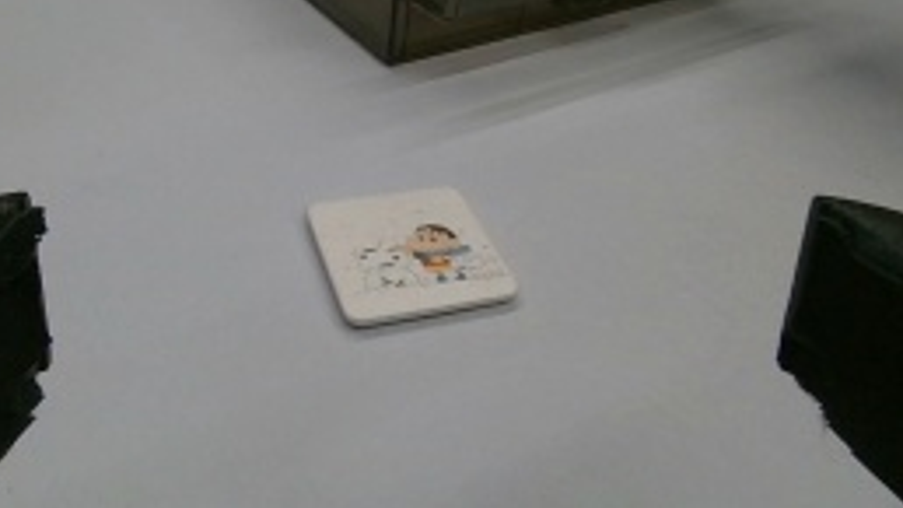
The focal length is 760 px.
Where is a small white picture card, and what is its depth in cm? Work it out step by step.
Location: (411, 261)
Edge pixels: (327, 267), (486, 240)
Apparent size = √((486 - 327)² + (267 - 240)²) = 161 px
Actual size ≈ 5.5 cm
Distance from the camera = focal length · actual size / apparent size = 760 · 5.5 / 161 = 26.0 cm
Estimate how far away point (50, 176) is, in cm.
27.8
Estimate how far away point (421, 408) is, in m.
0.210
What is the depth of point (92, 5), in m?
0.387
